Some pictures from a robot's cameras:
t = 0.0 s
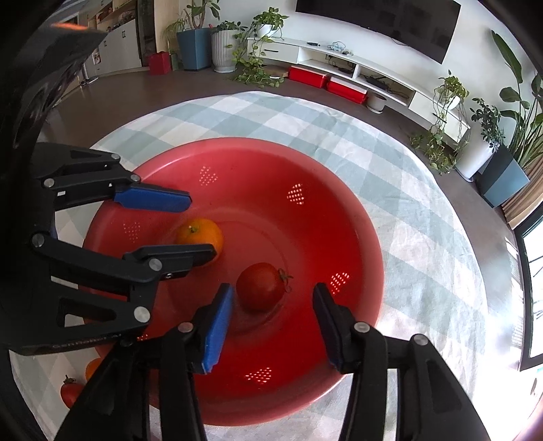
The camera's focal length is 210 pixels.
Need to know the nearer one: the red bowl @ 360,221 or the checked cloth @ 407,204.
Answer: The red bowl
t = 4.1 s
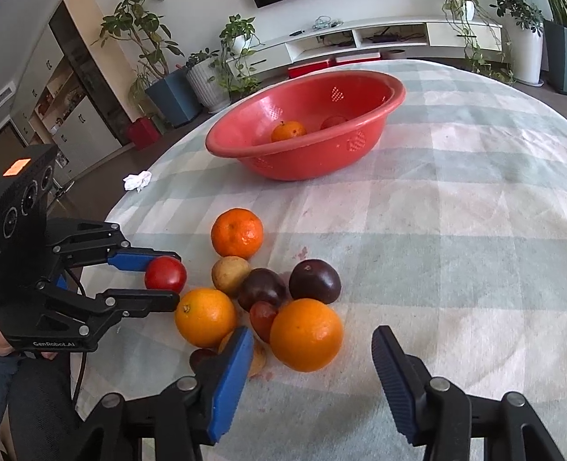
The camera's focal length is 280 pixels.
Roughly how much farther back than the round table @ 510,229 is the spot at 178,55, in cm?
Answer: About 223.8 cm
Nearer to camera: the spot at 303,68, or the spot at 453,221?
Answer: The spot at 453,221
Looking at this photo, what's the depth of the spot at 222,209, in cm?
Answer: About 27.3 cm
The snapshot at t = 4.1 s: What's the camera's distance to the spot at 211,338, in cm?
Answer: About 14.1 cm
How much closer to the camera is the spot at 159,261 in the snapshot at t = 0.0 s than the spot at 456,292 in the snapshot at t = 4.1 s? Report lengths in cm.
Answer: 3.6 cm
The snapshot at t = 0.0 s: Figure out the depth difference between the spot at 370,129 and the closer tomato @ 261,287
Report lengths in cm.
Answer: About 17.5 cm
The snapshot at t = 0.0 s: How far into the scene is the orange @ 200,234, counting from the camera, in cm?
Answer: About 13.6 cm
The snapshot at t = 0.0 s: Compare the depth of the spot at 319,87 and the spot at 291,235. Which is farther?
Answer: The spot at 319,87
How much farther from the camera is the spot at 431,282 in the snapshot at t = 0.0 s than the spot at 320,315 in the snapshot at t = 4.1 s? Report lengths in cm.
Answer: 4.0 cm
